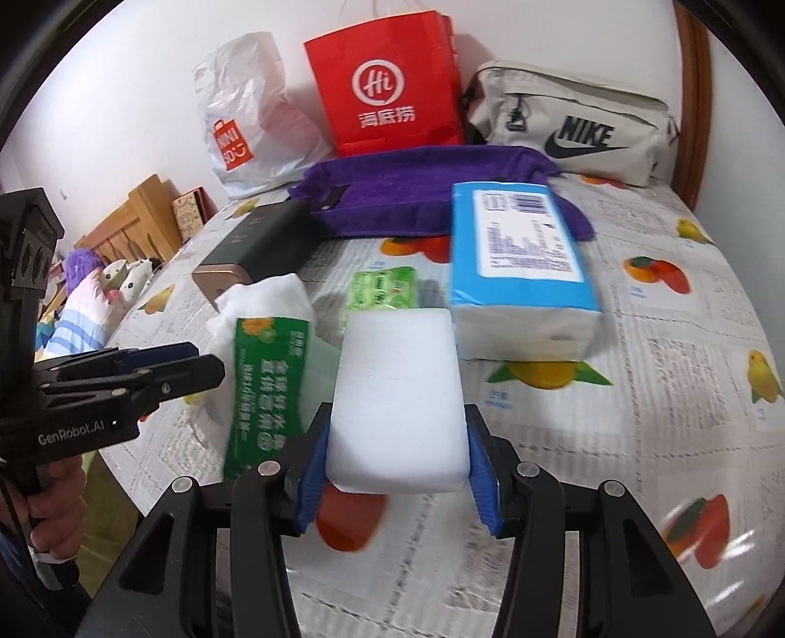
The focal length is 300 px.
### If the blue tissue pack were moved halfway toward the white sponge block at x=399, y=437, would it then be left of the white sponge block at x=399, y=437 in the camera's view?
no

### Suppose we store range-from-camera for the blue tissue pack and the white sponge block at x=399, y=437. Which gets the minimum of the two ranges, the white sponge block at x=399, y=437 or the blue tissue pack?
the white sponge block

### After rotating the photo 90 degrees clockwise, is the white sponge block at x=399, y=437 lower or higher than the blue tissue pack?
higher

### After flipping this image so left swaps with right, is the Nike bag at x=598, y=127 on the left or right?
left

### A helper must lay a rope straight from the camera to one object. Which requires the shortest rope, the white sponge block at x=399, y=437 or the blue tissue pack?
the white sponge block

